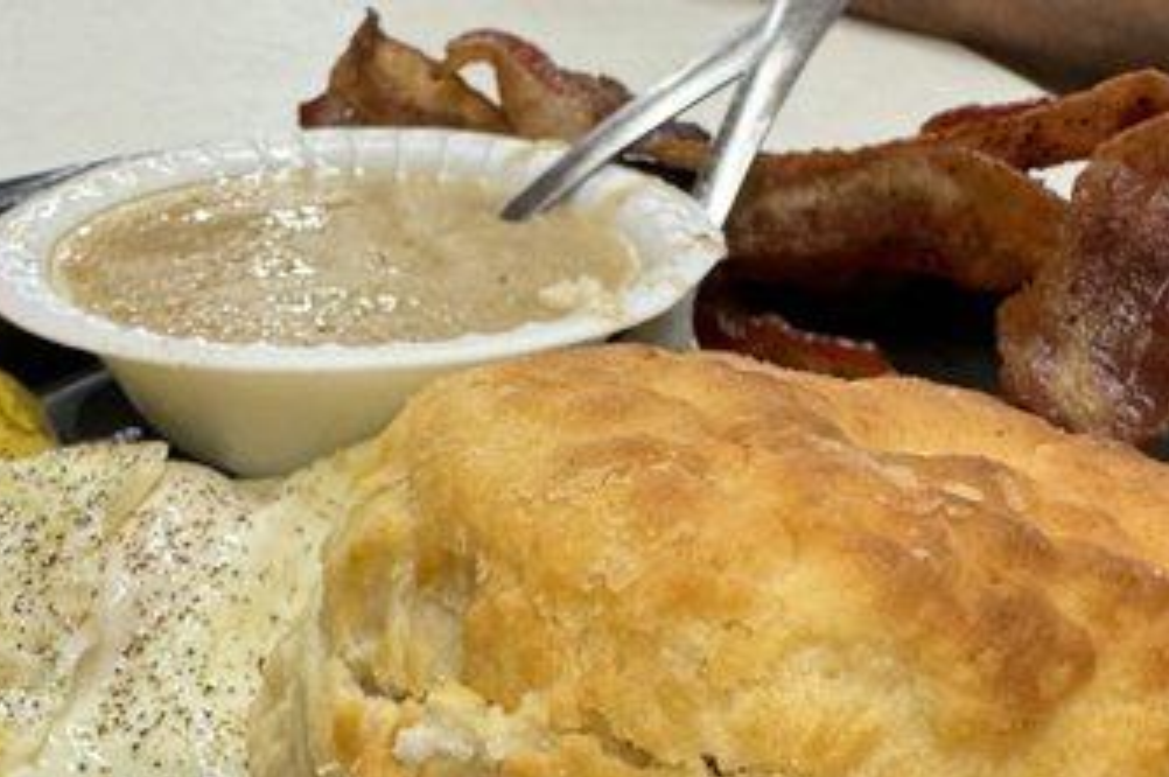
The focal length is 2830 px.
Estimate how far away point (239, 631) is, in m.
0.342
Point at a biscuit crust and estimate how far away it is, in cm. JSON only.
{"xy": [820, 726], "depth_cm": 26.7}
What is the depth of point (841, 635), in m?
0.268
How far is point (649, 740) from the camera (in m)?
0.269
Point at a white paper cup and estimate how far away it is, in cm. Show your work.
Position in the image: (316, 383)
Edges: (8, 320), (722, 250)
Span in the image = √((722 − 8)² + (320 − 250)²) = 717 px
True span ≈ 9.5 cm
Depth = focal length × true span ÷ span in the image = 2830 × 9.5 ÷ 717 = 37.5 cm
